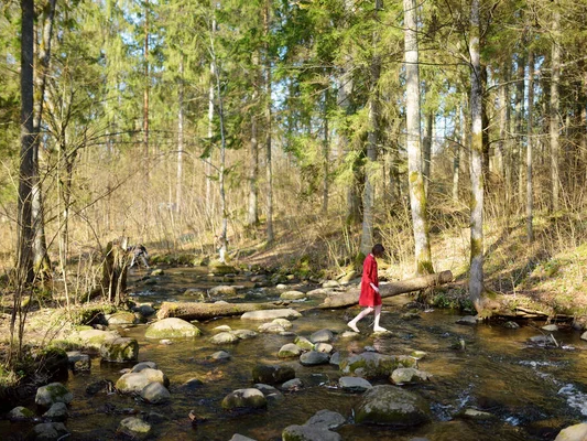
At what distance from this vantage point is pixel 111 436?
451 centimetres

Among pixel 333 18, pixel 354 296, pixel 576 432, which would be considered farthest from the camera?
pixel 333 18

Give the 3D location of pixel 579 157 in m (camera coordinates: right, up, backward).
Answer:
(10.61, 2.35, -17.15)

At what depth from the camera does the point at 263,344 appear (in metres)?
8.06

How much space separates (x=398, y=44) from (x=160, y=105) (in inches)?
855

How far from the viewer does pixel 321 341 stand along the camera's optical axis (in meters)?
7.98

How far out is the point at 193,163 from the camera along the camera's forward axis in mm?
30791

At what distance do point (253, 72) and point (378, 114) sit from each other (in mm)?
8754

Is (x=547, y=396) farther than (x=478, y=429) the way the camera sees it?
Yes

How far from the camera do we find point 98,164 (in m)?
9.46

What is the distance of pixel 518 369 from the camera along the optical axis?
6.37 m

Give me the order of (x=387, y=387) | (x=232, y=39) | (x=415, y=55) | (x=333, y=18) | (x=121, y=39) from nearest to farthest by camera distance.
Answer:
(x=387, y=387)
(x=415, y=55)
(x=333, y=18)
(x=232, y=39)
(x=121, y=39)

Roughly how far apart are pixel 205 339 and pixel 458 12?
28.7 feet

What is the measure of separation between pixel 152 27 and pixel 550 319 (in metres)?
28.8

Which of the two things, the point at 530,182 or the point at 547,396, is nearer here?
the point at 547,396

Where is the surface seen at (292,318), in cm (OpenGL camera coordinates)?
(-2, -212, -1013)

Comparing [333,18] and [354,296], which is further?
[333,18]

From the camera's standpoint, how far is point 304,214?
63.4ft

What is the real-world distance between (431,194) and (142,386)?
13.7 metres

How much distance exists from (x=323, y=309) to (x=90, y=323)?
4.92m

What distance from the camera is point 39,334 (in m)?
7.58

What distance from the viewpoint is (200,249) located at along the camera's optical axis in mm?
23508

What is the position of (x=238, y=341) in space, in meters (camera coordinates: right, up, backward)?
(-0.98, -2.14, -8.27)
